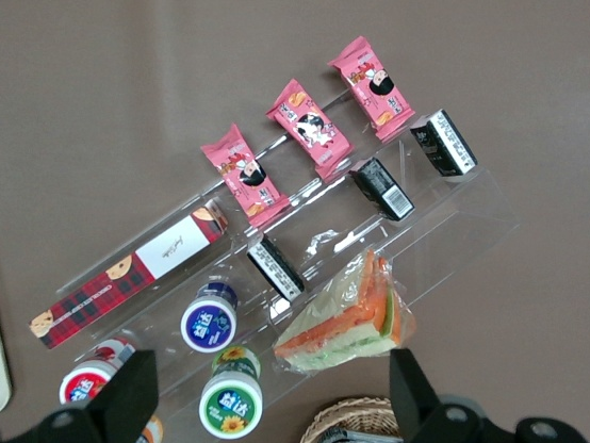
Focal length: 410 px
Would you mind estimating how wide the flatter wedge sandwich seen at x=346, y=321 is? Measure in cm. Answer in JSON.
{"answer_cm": 12.6}
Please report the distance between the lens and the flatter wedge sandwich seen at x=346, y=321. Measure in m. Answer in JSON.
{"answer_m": 0.354}
